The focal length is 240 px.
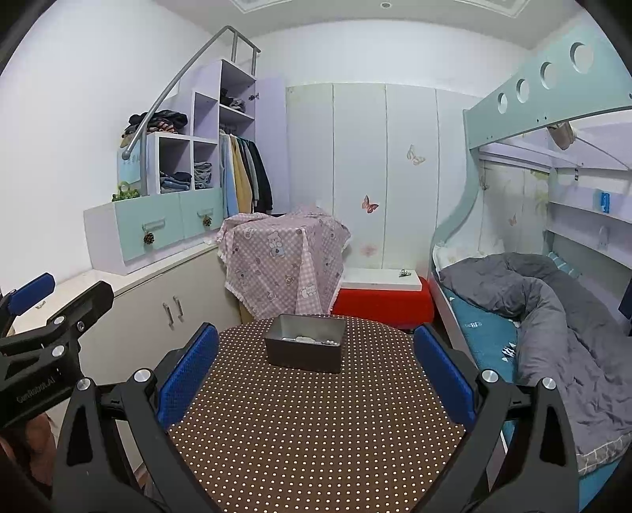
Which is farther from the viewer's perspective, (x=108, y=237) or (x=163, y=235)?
(x=163, y=235)

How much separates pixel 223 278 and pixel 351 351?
96.7 cm

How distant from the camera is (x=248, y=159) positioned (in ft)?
4.902

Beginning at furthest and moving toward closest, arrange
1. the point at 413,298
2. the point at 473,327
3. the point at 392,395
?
1. the point at 413,298
2. the point at 473,327
3. the point at 392,395

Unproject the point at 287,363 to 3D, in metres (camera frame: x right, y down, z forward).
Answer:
(-0.051, 0.200, 0.428)

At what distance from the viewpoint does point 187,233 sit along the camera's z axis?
3.575ft

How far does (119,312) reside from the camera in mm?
615

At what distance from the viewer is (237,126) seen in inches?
65.60

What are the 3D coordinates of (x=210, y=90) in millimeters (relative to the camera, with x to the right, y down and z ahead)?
(-643, -1036, 1154)

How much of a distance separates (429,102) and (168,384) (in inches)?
78.81

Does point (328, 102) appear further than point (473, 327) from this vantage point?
Yes

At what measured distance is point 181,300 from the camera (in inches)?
36.94

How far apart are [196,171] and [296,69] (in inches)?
47.33

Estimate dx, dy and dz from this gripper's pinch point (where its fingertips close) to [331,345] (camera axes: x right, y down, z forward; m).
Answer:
(0.029, 0.113, 0.264)

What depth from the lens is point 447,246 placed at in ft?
5.375

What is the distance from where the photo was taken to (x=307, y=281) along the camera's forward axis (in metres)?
1.149

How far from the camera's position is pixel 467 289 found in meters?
1.194

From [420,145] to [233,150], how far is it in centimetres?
128.1

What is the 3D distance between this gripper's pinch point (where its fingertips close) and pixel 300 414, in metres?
0.286

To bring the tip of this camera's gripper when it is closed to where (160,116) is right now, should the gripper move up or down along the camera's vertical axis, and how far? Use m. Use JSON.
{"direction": "up", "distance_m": 0.705}

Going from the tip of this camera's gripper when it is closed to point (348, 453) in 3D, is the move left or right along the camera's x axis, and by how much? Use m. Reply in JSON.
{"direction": "right", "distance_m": 0.045}

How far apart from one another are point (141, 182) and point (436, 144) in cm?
183.1

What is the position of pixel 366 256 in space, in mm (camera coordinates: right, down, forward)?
(399, -9, 1851)

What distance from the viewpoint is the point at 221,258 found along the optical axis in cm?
121.7

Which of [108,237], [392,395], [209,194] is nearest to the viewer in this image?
[392,395]

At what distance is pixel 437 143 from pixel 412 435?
70.89 inches

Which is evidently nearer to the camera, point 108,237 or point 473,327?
point 108,237
